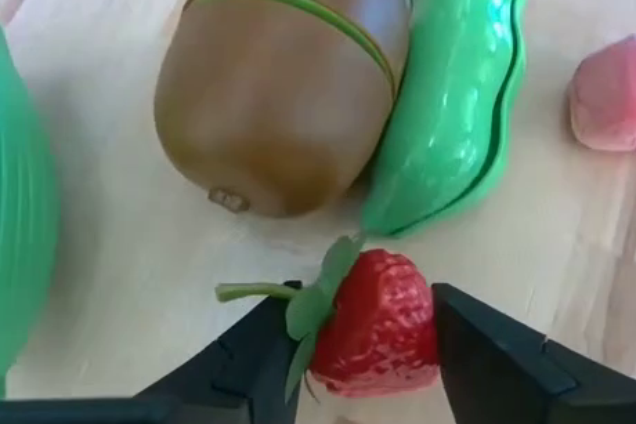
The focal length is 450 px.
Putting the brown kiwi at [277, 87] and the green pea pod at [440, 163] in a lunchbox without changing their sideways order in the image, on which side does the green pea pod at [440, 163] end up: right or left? right
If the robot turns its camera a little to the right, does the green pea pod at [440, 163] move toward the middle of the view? yes
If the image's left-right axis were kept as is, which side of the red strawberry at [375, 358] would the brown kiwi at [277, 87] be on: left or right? left
